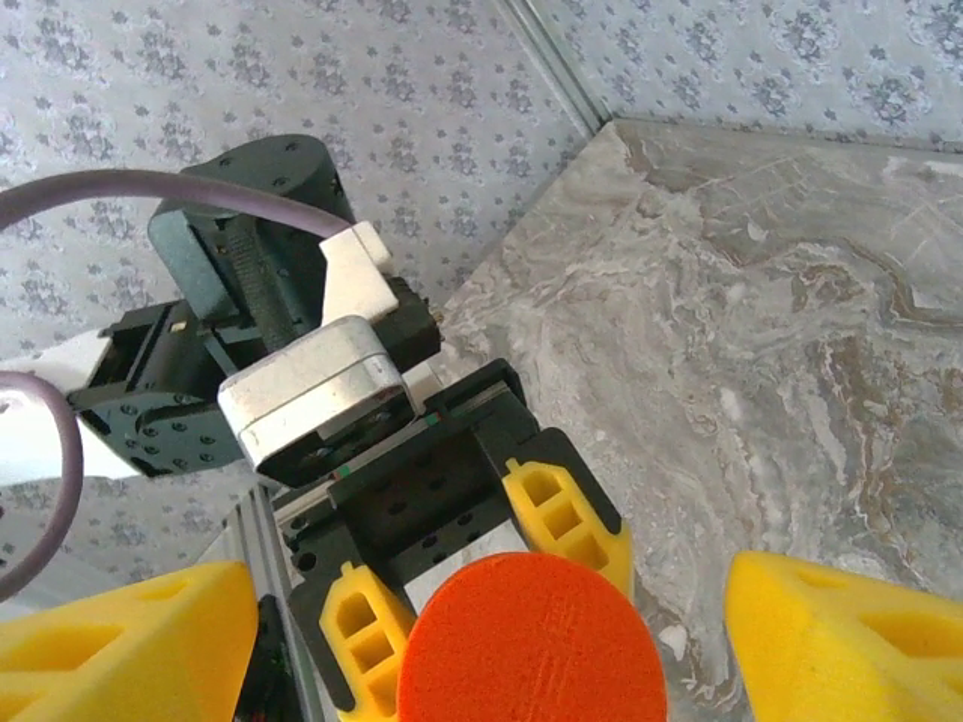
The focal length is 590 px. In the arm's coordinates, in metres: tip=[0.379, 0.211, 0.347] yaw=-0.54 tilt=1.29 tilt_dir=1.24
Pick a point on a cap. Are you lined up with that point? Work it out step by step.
Cap: at (534, 640)
Spot straight below the gripper: (566, 629)
Error right in the picture: about -0.005 m
Error up in the picture: about -0.001 m
Picture right, in the arm's axes = (cos(yaw), sin(yaw)) = (cos(-0.54), sin(-0.54)) = (0.858, -0.514)
Picture up, in the arm's axes = (-sin(yaw), cos(yaw)) = (0.514, 0.858)
Move = error right * picture right + error up * picture up = -0.005 * (0.858, -0.514) + (-0.001) * (0.514, 0.858) = (-0.005, 0.002) m
New position = tip + move = (0.379, 0.211) + (-0.005, 0.002) = (0.374, 0.213) m
Length of the move = sqrt((-0.005)^2 + 0.002^2) = 0.005 m
Lined up (within 0.02 m)? 0.005 < 0.02, so yes
